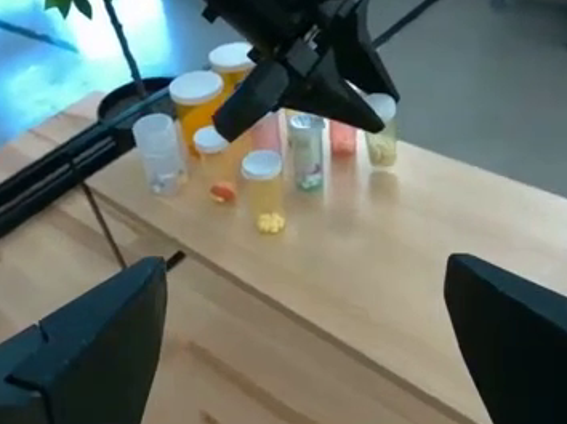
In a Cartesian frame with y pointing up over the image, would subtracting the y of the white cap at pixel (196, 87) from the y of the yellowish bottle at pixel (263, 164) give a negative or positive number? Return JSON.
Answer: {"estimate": "negative"}
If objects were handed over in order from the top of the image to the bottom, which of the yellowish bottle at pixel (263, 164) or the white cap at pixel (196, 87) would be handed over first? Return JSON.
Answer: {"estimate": "the white cap"}
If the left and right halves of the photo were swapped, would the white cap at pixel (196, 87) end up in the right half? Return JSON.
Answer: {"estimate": "yes"}
